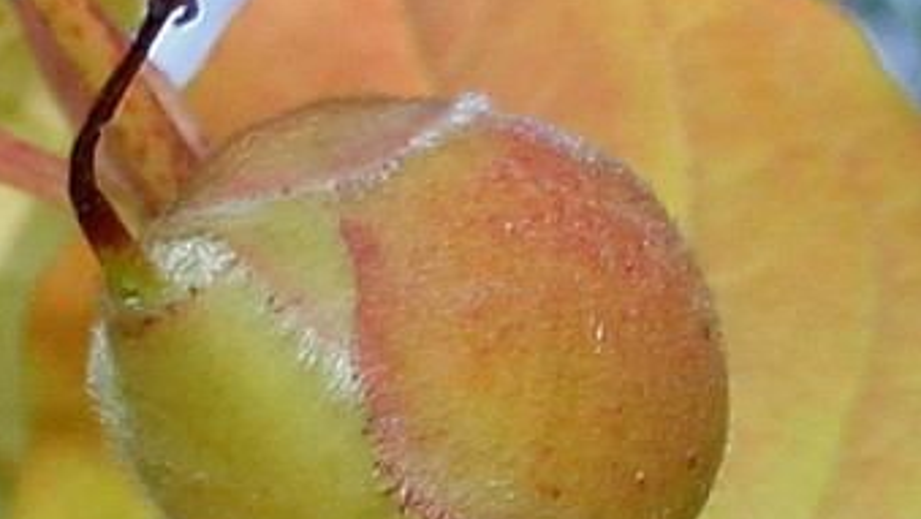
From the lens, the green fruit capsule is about 10.5 cm away.
